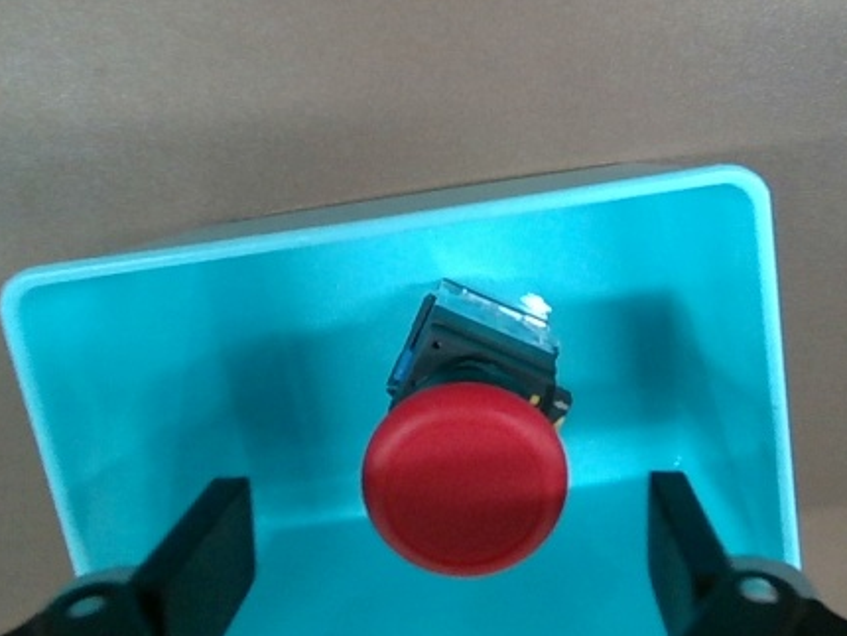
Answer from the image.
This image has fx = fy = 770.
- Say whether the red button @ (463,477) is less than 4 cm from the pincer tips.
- yes
